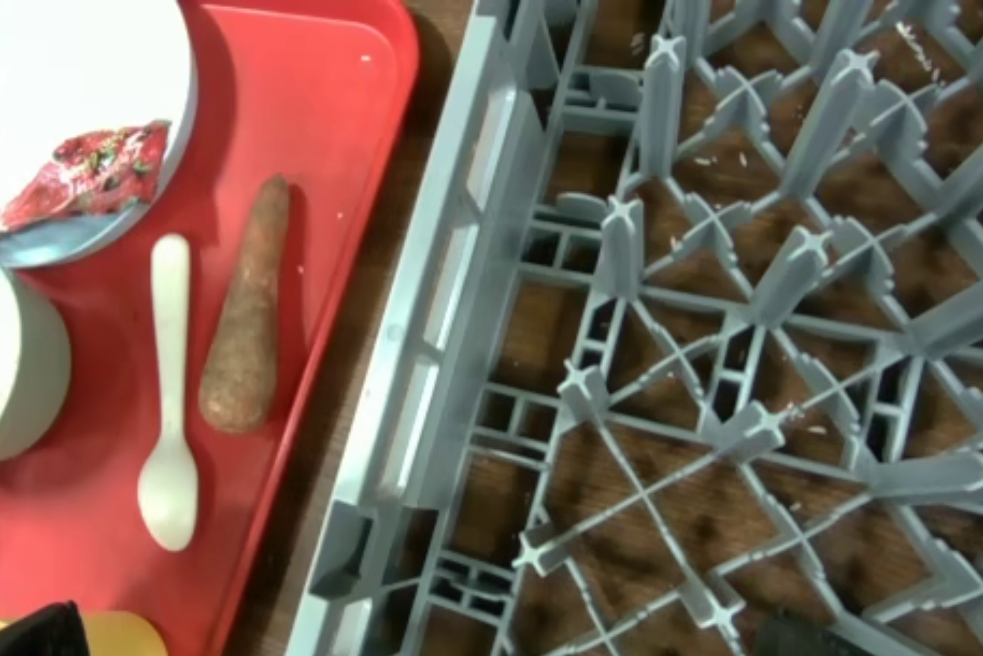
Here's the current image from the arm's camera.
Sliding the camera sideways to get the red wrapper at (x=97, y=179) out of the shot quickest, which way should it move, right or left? right
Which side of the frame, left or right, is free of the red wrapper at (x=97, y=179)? right
